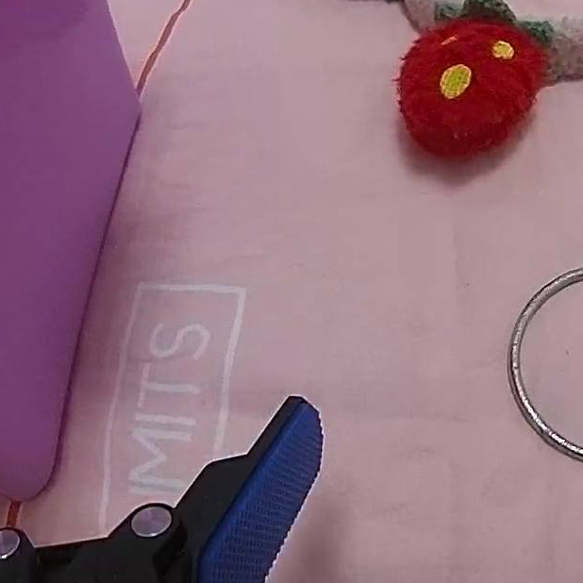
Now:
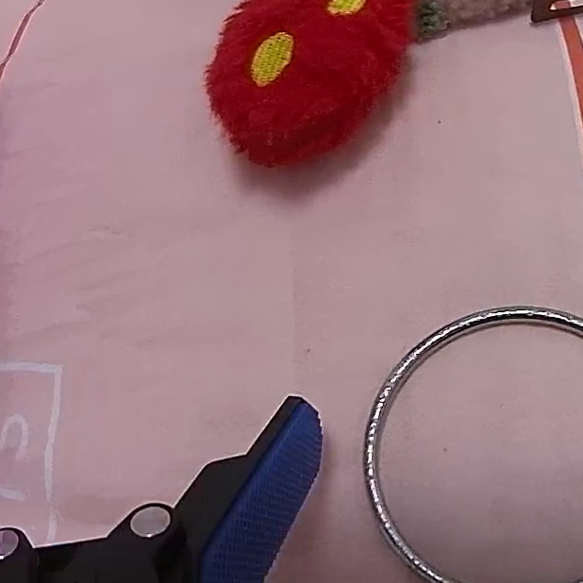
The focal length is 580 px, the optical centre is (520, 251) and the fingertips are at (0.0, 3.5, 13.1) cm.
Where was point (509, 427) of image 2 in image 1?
out of view
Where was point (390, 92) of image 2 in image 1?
[525, 118]
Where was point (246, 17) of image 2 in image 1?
[430, 50]
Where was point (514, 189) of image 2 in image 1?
out of view
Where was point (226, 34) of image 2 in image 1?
[411, 59]
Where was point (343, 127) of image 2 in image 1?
[499, 136]
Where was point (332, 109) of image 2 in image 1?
[497, 121]
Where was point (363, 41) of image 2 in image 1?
[518, 79]
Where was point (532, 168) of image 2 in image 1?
out of view
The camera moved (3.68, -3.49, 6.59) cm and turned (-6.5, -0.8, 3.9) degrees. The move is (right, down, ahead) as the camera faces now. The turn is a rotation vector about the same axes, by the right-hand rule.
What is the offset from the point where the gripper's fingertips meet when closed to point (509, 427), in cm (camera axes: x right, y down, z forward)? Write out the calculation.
In image 1: out of view, so can't triangulate
Depth ≈ 13.0 cm
Right of the camera ≈ -0.3 cm
Down from the camera ≈ 4.1 cm
Offset = (right, down, depth) − fingertips = (-0.3, 4.1, 13.0) − (0.0, 3.5, 13.1) = (-0.3, 0.6, -0.1) cm
Would closing now pinch that exact spot? yes
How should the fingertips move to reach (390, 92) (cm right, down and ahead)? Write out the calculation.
In image 1: (525, 118)
Lens distortion: small
Corrected for the turn = (525, 118) rotated by (6.5, 0.8, -3.9) degrees = (522, 46)
Parallax in x = 522 − 390 = 132 px
Pixels from centre = 522 − 520 = 2 px
Depth = (focal length × move right − pixels from centre × move ahead) / parallax = (580 × 3.68 − 2 × 6.59) / 132 = (2134.4 − 13.18) / 132 = 2121.22 / 132 = 16.1 cm
Right of the camera ≈ -3.8 cm
Down from the camera ≈ -4.6 cm
Offset = (right, down, depth) − fingertips = (-3.8, -4.6, 16.1) − (0.0, 3.5, 13.1) = (-3.8, -8.1, 3.0) cm
Would closing now pinch that exact spot? no
